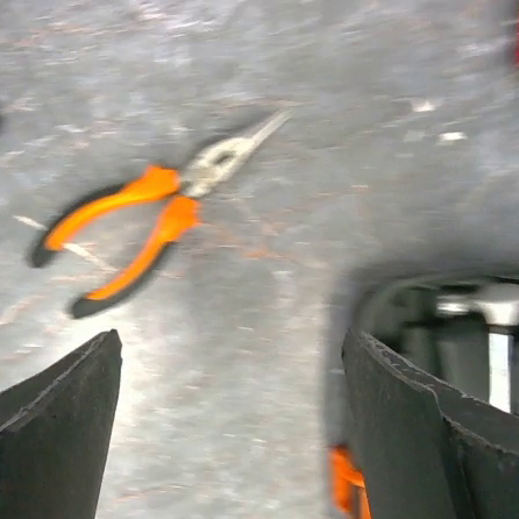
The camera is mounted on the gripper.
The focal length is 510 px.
Given the pliers at [185, 185], is the hammer at [504, 299] left or right of it in the image?
=> right
The gripper won't move. Which way, right or left in this image, does the orange latch at [346, 476] have to travel to get in line with it?
=> left
On screen, relative to the orange latch at [346, 476], is the hammer at [504, 299] up or down?
=> up
